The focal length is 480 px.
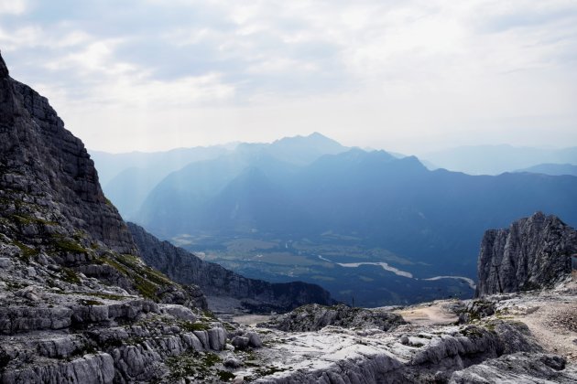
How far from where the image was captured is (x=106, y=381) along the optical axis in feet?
140

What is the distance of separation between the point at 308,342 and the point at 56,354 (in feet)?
112

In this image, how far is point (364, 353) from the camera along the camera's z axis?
58.7 metres

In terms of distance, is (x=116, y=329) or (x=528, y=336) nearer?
(x=116, y=329)

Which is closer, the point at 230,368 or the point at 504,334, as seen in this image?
the point at 230,368

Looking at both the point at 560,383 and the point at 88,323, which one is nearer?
the point at 88,323

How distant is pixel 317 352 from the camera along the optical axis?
5931cm

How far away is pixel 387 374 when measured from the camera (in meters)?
57.7

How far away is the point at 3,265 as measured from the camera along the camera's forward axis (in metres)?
59.5

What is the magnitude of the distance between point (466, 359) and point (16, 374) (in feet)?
186

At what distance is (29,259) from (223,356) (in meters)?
33.6

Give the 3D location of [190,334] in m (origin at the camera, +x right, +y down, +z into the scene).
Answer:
(-11.22, 16.23, 54.12)

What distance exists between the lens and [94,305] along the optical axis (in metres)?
49.6

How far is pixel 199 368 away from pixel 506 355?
42633 mm

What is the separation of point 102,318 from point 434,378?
40.5 m

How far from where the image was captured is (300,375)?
166 feet

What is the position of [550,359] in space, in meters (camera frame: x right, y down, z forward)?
(36.29, 23.24, 65.69)

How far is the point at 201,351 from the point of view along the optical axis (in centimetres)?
5331

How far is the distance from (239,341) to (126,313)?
47.3ft

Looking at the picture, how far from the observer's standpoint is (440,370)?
204 ft

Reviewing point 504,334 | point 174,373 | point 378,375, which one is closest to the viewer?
point 174,373

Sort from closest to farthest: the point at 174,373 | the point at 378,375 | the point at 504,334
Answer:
the point at 174,373, the point at 378,375, the point at 504,334

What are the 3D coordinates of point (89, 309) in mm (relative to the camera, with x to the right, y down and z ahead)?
(-20483, 12102, 48844)
